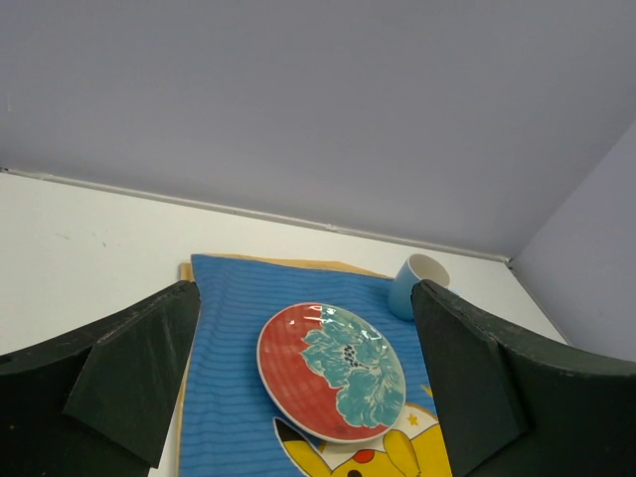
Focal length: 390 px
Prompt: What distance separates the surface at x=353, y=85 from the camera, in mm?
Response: 672 millimetres.

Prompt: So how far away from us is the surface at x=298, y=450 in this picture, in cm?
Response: 44 centimetres.

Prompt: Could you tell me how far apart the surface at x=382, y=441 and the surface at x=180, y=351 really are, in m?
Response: 0.44 metres.

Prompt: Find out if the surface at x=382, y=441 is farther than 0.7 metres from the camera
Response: No.

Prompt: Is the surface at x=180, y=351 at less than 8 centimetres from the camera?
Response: No.

